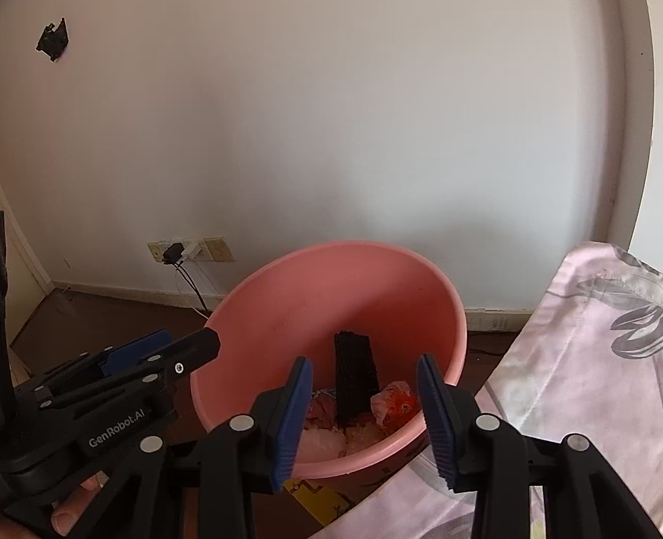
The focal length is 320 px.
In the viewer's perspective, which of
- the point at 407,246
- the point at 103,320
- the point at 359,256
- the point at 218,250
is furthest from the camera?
the point at 103,320

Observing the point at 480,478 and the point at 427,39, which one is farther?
the point at 427,39

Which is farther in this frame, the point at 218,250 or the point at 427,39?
the point at 218,250

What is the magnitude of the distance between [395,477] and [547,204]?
0.58m

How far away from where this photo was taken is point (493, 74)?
0.40 meters

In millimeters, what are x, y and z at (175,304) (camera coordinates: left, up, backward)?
(693, -144, -1269)

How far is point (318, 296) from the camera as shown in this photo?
0.35 meters

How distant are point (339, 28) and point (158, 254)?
98.8 cm

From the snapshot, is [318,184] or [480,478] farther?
[318,184]

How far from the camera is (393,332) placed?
335mm

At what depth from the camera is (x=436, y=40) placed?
40.1 centimetres

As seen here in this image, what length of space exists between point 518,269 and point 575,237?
15.9 centimetres

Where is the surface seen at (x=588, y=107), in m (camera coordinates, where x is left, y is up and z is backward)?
(-0.431, 0.292, -0.352)

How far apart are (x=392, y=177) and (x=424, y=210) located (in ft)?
0.31

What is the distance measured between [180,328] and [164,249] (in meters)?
0.33

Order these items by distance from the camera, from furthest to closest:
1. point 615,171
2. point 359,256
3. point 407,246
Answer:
point 407,246 > point 615,171 > point 359,256

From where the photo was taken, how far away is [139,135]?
2.415 ft

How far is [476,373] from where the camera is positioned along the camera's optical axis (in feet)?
2.38

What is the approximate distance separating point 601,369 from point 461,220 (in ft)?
1.59

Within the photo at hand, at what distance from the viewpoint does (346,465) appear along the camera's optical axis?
0.484ft

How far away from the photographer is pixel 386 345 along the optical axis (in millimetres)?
350

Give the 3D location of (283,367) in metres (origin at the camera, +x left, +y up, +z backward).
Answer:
(0.056, -0.112, -0.351)

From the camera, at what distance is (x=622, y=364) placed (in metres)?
0.15
